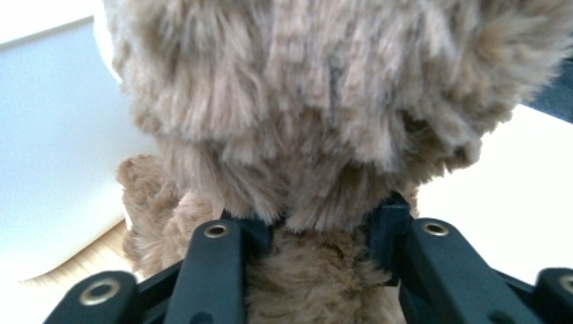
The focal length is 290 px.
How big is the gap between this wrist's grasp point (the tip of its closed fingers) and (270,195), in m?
0.045

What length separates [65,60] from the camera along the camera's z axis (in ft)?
0.404

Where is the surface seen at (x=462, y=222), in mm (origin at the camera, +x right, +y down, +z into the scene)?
(144, 49, 238)

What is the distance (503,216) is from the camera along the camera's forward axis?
0.244 meters

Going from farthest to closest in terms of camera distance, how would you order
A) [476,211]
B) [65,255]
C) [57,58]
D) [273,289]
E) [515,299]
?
[476,211] > [65,255] > [57,58] > [273,289] > [515,299]

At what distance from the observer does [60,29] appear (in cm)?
11.3

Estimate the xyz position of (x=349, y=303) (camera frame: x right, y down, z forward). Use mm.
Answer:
(16, 35, 72)

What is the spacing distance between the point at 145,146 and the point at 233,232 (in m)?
0.151

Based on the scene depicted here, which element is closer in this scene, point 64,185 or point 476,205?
point 64,185

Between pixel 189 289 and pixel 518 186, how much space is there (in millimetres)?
310

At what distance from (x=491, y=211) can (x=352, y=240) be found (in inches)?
9.13

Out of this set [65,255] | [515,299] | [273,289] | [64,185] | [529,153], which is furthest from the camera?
[529,153]

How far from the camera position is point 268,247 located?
0.242 feet

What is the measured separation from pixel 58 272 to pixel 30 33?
16.4 cm

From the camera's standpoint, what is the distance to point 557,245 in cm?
23.0

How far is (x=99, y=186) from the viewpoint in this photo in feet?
0.595

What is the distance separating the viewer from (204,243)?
6.6 cm

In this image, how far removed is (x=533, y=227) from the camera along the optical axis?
0.238 m

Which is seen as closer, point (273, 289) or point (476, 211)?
point (273, 289)

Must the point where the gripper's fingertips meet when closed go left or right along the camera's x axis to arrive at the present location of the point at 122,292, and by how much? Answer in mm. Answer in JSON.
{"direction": "left", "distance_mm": 39}

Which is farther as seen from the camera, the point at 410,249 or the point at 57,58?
the point at 57,58

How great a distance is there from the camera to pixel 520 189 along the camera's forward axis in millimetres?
262

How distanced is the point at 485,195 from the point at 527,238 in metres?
0.043

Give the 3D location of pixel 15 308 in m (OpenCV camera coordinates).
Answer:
(-0.169, 0.092, 0.183)

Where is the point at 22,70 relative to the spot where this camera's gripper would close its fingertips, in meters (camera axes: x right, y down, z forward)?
(-0.110, -0.042, 0.000)

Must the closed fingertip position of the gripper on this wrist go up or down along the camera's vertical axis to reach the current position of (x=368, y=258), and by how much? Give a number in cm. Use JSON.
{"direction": "down", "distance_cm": 1.9}

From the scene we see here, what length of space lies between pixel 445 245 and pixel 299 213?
3.3 centimetres
